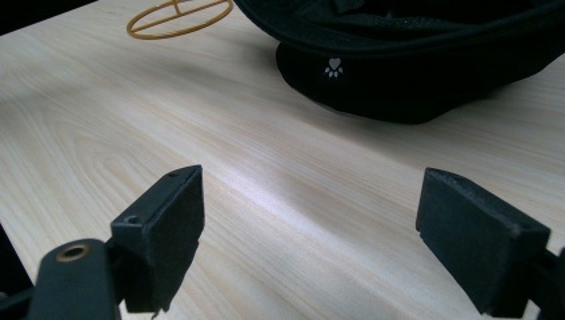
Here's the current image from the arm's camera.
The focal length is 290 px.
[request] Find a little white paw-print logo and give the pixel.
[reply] [335, 67]
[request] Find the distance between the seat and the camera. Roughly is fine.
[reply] I can't see the seat here.
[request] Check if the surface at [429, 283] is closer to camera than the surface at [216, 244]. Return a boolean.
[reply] true
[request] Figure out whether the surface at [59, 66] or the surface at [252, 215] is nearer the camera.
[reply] the surface at [252, 215]
